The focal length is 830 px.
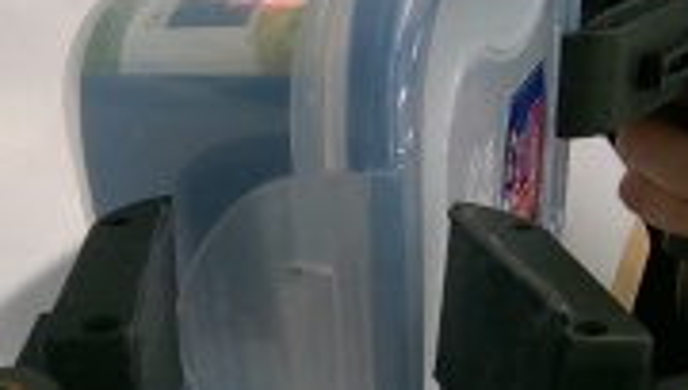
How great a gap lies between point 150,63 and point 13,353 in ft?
0.216

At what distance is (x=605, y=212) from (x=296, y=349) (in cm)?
33.4

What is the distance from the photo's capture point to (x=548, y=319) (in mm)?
84

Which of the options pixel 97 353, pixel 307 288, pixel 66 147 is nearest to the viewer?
pixel 97 353

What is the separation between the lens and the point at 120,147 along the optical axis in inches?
5.32

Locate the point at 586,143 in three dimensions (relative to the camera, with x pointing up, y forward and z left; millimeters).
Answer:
(26, 461, -127)

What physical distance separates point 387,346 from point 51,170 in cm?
10.6

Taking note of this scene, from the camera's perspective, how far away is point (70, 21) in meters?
0.217

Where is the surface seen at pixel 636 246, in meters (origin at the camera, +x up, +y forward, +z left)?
(-0.027, 0.431, -0.144)

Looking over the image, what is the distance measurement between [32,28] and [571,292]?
16.3cm

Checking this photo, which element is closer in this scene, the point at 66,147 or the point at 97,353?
the point at 97,353

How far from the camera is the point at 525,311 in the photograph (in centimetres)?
8.9

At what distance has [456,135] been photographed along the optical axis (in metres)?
0.138

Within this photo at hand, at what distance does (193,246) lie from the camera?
0.133 meters

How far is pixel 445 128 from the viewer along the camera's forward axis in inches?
5.15

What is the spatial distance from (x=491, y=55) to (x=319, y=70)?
0.051m

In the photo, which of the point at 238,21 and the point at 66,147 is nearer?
the point at 238,21

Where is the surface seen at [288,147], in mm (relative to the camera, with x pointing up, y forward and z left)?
(6, 115, 8)

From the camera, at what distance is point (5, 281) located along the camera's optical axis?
6.29 inches

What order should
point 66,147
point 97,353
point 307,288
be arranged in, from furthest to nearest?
point 66,147
point 307,288
point 97,353

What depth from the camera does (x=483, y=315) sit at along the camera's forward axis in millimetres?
100

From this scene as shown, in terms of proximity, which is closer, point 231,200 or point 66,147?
point 231,200
